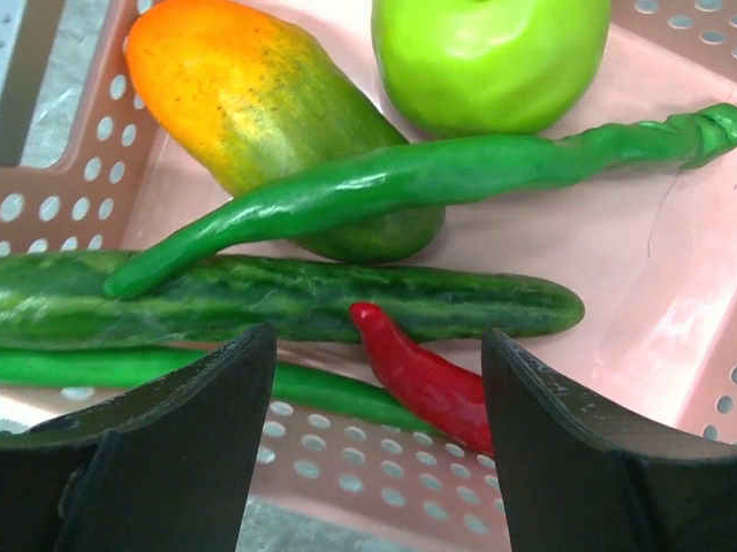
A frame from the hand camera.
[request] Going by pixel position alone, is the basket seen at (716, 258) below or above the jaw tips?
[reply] above
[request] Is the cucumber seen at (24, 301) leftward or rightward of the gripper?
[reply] left
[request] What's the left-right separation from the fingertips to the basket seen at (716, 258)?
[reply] 15.2 centimetres right
